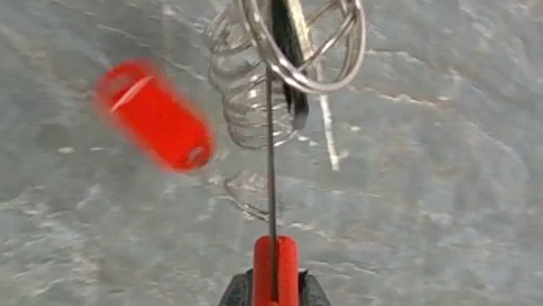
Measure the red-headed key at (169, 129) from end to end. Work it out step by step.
Physical size ≈ 5.0 cm
Edge pixels: (110, 70), (203, 163)
Apparent size = sqrt((203 - 110)^2 + (163 - 70)^2) = 132 px
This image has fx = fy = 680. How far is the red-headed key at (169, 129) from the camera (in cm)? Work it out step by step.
Depth = focal length * physical size / apparent size = 680 * 5.0 / 132 = 25.8 cm
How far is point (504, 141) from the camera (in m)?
0.425
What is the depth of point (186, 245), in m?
0.294
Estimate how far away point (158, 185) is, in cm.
27.9
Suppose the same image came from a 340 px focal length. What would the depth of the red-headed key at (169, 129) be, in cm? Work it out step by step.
Depth = focal length * physical size / apparent size = 340 * 5.0 / 132 = 12.9 cm
